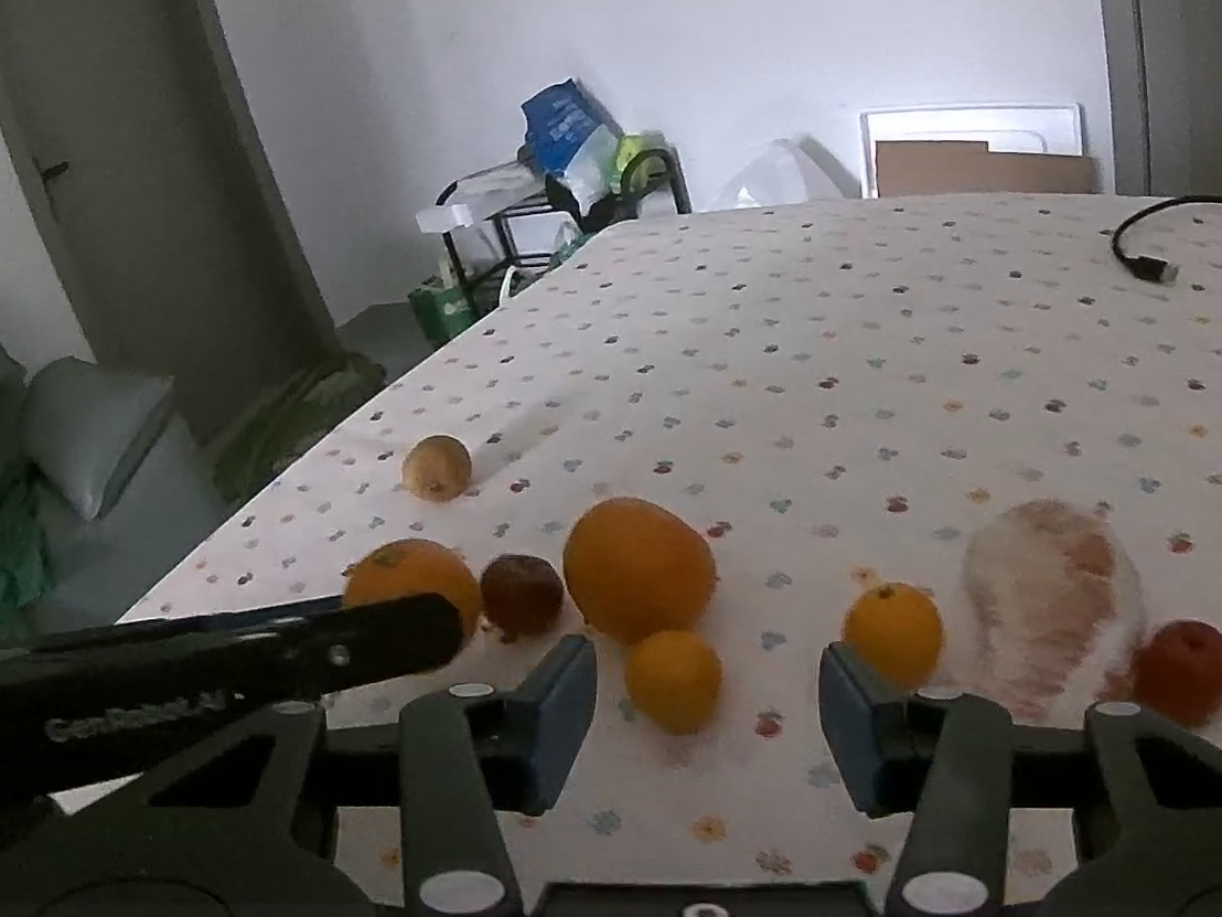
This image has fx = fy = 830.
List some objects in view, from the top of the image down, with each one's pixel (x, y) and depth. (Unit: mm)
- blue plastic bag: [572, 140]; 1766 mm
- white plastic bag: [784, 173]; 1581 mm
- gray pillow: [87, 427]; 1287 mm
- large orange fruit: [634, 569]; 207 mm
- small orange fruit: [398, 569]; 201 mm
- peeled pomelo segment: [1053, 593]; 185 mm
- small orange fruit: [897, 629]; 188 mm
- small orange fruit: [674, 678]; 193 mm

